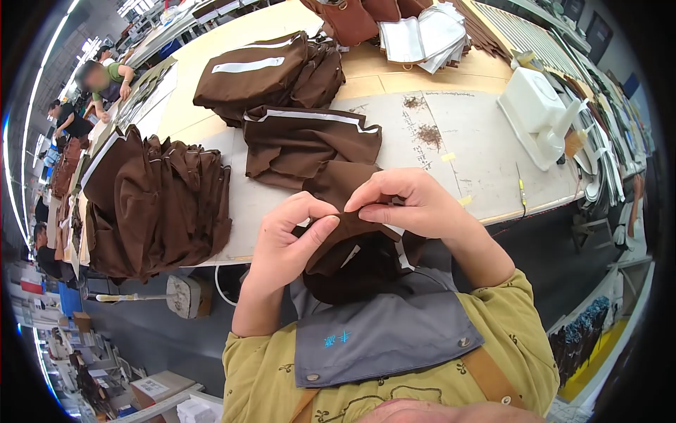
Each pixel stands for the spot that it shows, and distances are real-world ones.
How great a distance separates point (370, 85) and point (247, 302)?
575 millimetres

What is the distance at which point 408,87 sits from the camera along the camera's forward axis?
0.504 m

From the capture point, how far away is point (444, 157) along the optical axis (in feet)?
1.435

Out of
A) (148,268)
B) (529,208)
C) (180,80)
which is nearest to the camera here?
(148,268)

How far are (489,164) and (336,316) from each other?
0.474 meters

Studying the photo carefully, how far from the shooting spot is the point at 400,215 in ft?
0.690

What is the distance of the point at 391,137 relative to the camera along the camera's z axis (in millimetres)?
466

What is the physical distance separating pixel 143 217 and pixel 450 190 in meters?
0.568

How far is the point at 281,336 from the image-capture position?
290 millimetres

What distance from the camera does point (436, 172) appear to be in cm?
42.7

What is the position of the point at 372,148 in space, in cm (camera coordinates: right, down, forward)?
(8.9, -12.4, 44.5)

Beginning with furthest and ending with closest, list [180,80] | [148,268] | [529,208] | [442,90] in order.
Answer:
1. [180,80]
2. [442,90]
3. [529,208]
4. [148,268]

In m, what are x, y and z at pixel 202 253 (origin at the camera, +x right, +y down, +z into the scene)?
(-0.282, 0.102, 0.410)

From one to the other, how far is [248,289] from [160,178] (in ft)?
0.800

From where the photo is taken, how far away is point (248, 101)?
0.423m

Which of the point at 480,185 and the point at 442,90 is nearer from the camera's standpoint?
the point at 480,185

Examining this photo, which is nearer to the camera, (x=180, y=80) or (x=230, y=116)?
(x=230, y=116)

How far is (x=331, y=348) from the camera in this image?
8.99 inches

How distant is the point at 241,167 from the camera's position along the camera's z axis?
1.668ft

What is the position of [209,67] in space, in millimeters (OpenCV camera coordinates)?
(-330, -380, 432)

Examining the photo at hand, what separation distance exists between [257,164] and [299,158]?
3.95 inches

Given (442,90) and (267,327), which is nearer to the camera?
(267,327)

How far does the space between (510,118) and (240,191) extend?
760mm
